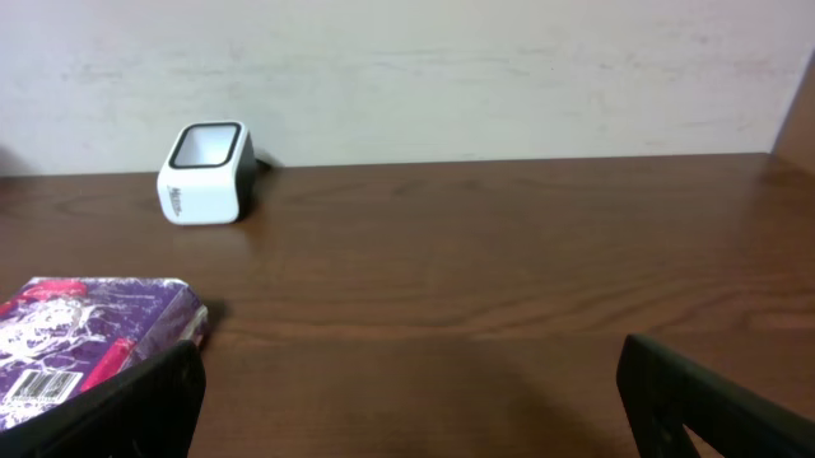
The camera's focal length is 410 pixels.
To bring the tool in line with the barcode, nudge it left.
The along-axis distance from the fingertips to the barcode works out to 9.3 centimetres.
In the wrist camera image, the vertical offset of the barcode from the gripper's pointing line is 10.1 centimetres down.
